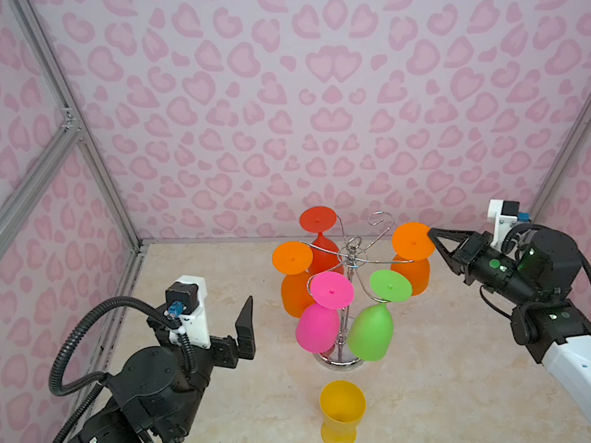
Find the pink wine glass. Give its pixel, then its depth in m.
(332, 292), 0.689 m
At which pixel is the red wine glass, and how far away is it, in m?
(319, 220), 0.815 m
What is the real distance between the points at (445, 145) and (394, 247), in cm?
47.2
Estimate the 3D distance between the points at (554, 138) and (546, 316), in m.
0.67
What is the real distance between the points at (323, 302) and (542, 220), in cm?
85.7
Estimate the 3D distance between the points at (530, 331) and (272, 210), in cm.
78.8
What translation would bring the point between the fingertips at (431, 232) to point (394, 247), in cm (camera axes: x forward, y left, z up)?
-0.7, 6.6, -2.8
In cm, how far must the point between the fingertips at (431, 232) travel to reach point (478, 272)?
11.4
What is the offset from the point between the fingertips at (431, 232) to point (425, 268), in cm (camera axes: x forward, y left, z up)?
9.9, -1.8, -6.3
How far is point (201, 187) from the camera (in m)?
1.12
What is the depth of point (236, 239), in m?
1.25
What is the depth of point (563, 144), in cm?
102.6
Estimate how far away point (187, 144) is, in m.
1.02
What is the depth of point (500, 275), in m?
0.62
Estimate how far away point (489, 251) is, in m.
0.64
